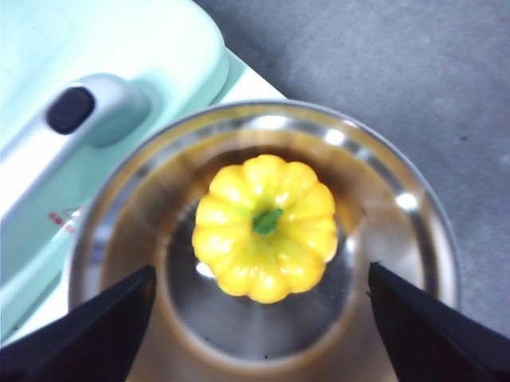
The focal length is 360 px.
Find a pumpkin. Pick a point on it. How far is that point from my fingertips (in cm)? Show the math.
Where the fingertips would meet: pixel (264, 275), depth ≈ 12.3 cm
Pumpkin: pixel (264, 228), depth ≈ 17.4 cm
Forward = object depth - fingertip depth = 17.4 - 12.3 = 5.1 cm
Right of the fingertips ≈ 0.1 cm
Down from the fingertips ≈ -1.1 cm
Total distance = √(forward² + right² + down²) = √(5.1² + 0.1² + (-1.1)²) = 5.2 cm
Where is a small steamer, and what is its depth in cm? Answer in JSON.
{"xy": [398, 207], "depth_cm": 15.1}
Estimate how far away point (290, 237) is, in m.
0.176
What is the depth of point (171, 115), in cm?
20.1
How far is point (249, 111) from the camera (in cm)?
15.0
